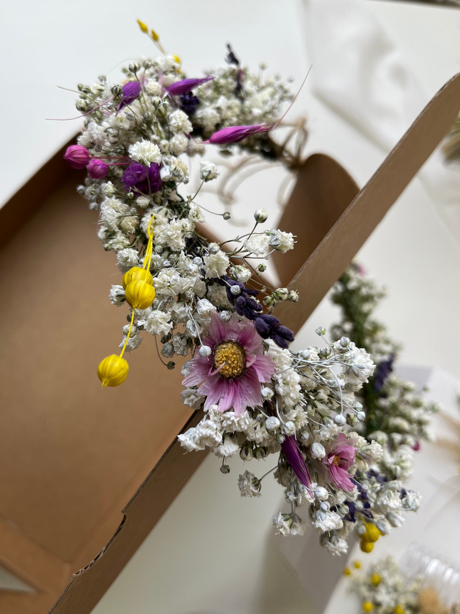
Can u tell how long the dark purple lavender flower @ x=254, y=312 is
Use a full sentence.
In real life, the dark purple lavender flower @ x=254, y=312 is about 0.032 metres long.

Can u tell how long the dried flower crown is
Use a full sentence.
In real life, the dried flower crown is about 0.204 metres long.

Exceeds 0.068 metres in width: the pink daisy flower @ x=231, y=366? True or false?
False

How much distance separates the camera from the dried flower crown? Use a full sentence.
Measured from the camera, the dried flower crown is 0.182 metres away.

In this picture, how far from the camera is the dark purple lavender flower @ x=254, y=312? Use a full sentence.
Judging by eye, the dark purple lavender flower @ x=254, y=312 is 0.167 metres from the camera.

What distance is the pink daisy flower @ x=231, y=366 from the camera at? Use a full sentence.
The camera depth at the pink daisy flower @ x=231, y=366 is 0.169 metres.

